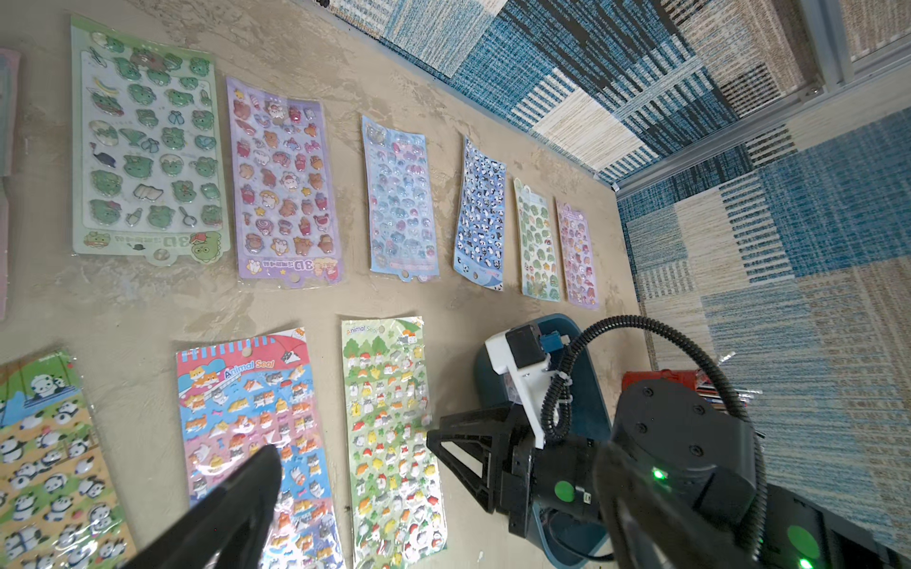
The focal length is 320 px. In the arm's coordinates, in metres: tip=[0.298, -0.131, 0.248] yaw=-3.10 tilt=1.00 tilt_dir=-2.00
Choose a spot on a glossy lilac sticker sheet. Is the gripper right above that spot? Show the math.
Glossy lilac sticker sheet: pixel (403, 228)
Spot straight below the gripper: (281, 426)
Offset right in the image ≈ 0.102 m
Offset up in the image ≈ 0.209 m
Image right, in the arm's axes = (cos(yaw), sin(yaw)) = (cos(-3.10), sin(-3.10)) = (-0.999, -0.042)
Image up, in the arm's axes = (-sin(yaw), cos(yaw)) = (0.042, -0.999)
Move = offset right × image right + offset up × image up = 0.102 × (-0.999, -0.042) + 0.209 × (0.042, -0.999) = (-0.093, -0.213) m
Goal = tip + move = (0.298, -0.131) + (-0.093, -0.213) = (0.205, -0.344) m
Length of the move = √((-0.093)² + (-0.213)²) = 0.232 m
Lined up (within 0.02 m)? 0.232 ≥ 0.02, so no
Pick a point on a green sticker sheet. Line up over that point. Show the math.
Green sticker sheet: pixel (150, 202)
Spot straight below the gripper: (281, 426)
Offset right in the image ≈ -0.127 m
Offset up in the image ≈ 0.158 m
Image right, in the arm's axes = (cos(yaw), sin(yaw)) = (cos(-3.10), sin(-3.10)) = (-0.999, -0.042)
Image up, in the arm's axes = (-sin(yaw), cos(yaw)) = (0.042, -0.999)
Move = offset right × image right + offset up × image up = -0.127 × (-0.999, -0.042) + 0.158 × (0.042, -0.999) = (0.134, -0.153) m
Goal = tip + move = (0.298, -0.131) + (0.134, -0.153) = (0.432, -0.284) m
Length of the move = √(0.134² + (-0.153)²) = 0.203 m
Lined up to begin with (within 0.02 m)? 0.203 ≥ 0.02, so no
